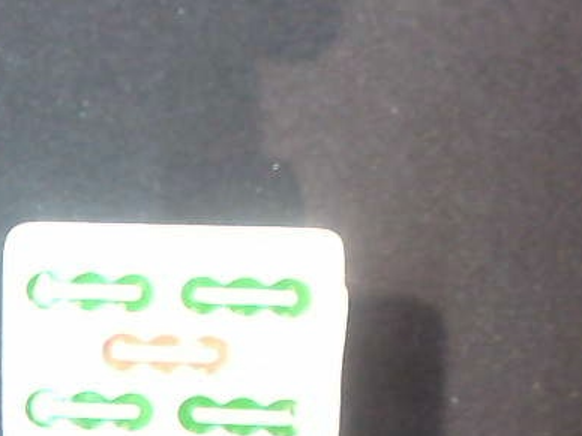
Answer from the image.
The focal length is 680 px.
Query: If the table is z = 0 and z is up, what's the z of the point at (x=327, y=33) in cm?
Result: 0.0cm
